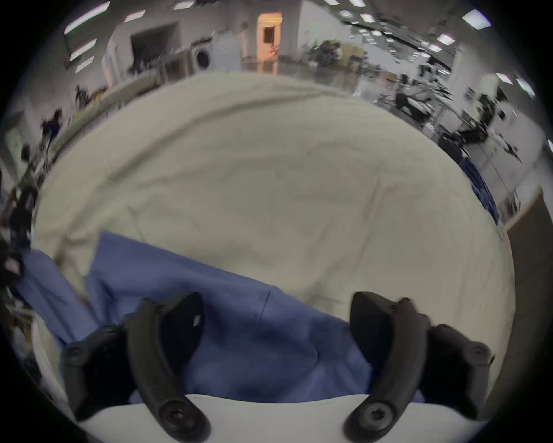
**Question:** So is the spot at (295, 197) further from the camera than 0.09 m, would you say? Write 1 for yes and 0 for no.
**Answer:** 1

**Question:** the depth at the spot at (390, 274), in metres?
**Answer:** 0.130 m

**Question:** Find the distance between the spot at (206, 219) and the spot at (295, 197). I need it in metres.
**Answer:** 0.090 m

**Question:** closer to camera: the spot at (165, 204) or the spot at (325, 108)?
**Answer:** the spot at (165, 204)

**Question:** Need depth of the spot at (206, 219) from the camera. I need it in metres.
**Answer:** 0.143 m

**Question:** depth of the spot at (188, 193)
I need it in metres.
**Answer:** 0.156 m

